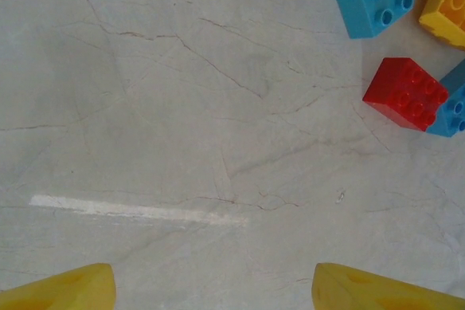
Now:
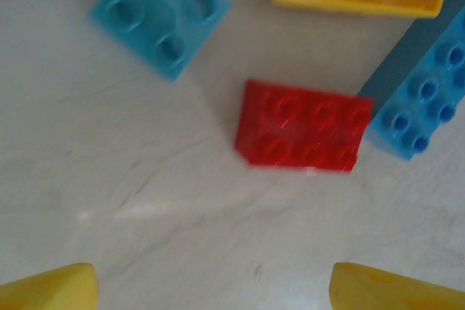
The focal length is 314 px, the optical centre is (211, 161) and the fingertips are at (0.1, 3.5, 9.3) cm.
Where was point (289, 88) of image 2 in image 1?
[419, 64]
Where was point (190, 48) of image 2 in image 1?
[392, 21]
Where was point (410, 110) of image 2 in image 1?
[463, 102]
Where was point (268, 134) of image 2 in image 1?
[400, 88]
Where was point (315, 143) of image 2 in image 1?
[421, 103]
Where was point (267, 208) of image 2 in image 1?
[363, 148]
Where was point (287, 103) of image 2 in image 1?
[415, 73]
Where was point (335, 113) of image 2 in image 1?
[434, 88]
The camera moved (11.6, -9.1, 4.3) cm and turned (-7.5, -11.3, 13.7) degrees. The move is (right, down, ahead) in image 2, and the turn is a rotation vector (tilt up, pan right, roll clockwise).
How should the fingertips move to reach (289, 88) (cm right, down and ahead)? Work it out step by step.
Match in image 1: (419, 64)
Lens distortion: small
Without the rotation = (419, 64) rotated by (7.5, 11.3, -13.7) degrees = (498, -73)
Disparity in x = 498 - 289 = 209 px
Pixels from centre = 498 - 211 = 287 px
Depth = (focal length * move right - pixels from centre * move ahead) / disparity = (314 * 11.6 - 287 * 4.3) / 209 = (3642.4 - 1234.1) / 209 = 2408.3 / 209 = 11.5 cm
Right of the camera = (x - centre x) * depth / focal length = (289 - 211) * 11.5 / 314 = 2.9 cm
Down from the camera = (y - centre y) * depth / focal length = (88 - 161) * 11.5 / 314 = -2.7 cm
Offset = (right, down, depth) - fingertips = (2.9, -2.7, 11.5) - (0.1, 3.5, 9.3) = (2.8, -6.2, 2.2) cm
Is that point where the fingertips would close? no
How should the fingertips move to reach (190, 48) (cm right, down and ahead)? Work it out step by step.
Match in image 1: (392, 21)
Lens distortion: small
Without the rotation = (392, 21) rotated by (7.5, 11.3, -13.7) degrees = (452, -116)
Disparity in x = 452 - 190 = 262 px
Pixels from centre = 452 - 211 = 241 px
Depth = (focal length * move right - pixels from centre * move ahead) / disparity = (314 * 11.6 - 241 * 4.3) / 262 = (3642.4 - 1036.3) / 262 = 2606.1 / 262 = 9.9 cm
Right of the camera = (x - centre x) * depth / focal length = (190 - 211) * 9.9 / 314 = -0.7 cm
Down from the camera = (y - centre y) * depth / focal length = (48 - 161) * 9.9 / 314 = -3.6 cm
Offset = (right, down, depth) - fingertips = (-0.7, -3.6, 9.9) - (0.1, 3.5, 9.3) = (-0.8, -7.1, 0.6) cm
Is that point where the fingertips would close? no
